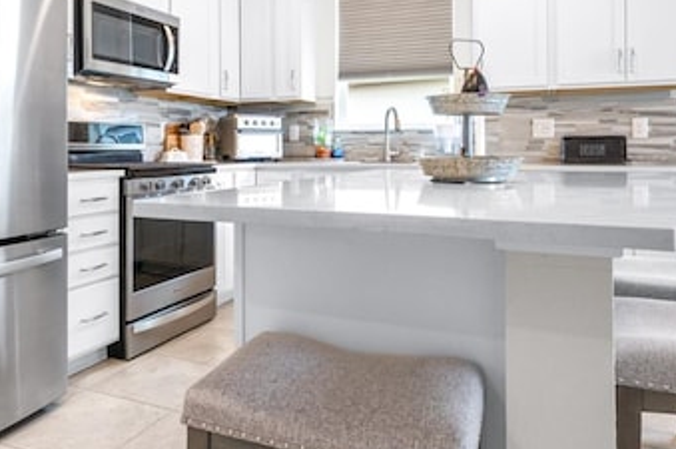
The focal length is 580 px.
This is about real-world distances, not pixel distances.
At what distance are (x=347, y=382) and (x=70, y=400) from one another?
185cm

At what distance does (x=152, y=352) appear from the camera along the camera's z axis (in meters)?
3.00

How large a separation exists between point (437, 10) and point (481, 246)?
3.44 metres

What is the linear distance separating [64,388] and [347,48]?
10.3ft

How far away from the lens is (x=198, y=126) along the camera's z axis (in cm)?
403

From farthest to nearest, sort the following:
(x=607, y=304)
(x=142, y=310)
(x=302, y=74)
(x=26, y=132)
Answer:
(x=302, y=74)
(x=142, y=310)
(x=26, y=132)
(x=607, y=304)

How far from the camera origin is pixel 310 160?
437 centimetres

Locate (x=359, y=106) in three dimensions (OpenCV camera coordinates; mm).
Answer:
(162, -941, 4531)

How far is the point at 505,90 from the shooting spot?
3.82 metres

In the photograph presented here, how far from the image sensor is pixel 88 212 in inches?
101

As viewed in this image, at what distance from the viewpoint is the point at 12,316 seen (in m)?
2.03

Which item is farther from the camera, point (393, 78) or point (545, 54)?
point (393, 78)

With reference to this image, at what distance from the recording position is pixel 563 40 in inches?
142

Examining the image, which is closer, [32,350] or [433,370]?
[433,370]

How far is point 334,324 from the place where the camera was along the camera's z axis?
49.7 inches

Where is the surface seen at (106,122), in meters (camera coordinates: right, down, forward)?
(-1.35, -0.60, 3.22)

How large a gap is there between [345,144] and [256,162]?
0.80 m

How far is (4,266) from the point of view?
1.96 meters

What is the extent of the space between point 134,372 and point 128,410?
0.41 m

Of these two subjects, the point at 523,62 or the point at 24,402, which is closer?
the point at 24,402

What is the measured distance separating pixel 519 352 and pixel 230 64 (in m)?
3.71

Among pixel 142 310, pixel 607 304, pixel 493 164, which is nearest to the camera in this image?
pixel 607 304

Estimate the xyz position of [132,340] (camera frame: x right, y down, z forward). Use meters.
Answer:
(-1.02, 0.56, 2.87)
